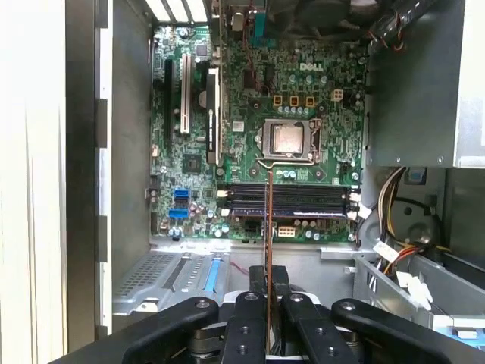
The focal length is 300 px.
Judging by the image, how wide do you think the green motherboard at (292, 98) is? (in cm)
Roughly 24.5 centimetres

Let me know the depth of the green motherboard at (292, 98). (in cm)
Roughly 33.8 centimetres

